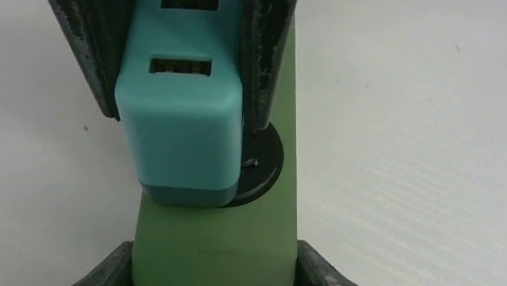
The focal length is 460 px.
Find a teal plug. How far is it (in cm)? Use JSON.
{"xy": [179, 86], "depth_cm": 9.0}
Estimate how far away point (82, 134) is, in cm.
17.6
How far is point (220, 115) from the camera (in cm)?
9.0
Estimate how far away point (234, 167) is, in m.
0.109
